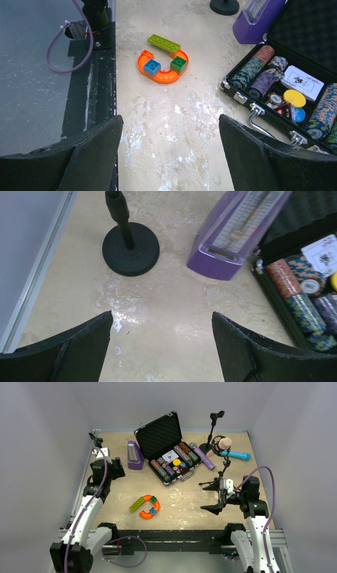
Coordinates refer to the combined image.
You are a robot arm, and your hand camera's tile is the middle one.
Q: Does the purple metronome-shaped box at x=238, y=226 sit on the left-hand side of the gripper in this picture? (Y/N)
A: N.
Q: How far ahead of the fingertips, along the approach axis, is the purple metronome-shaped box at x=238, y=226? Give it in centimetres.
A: The along-axis distance from the fingertips to the purple metronome-shaped box at x=238, y=226 works out to 12.9 centimetres.
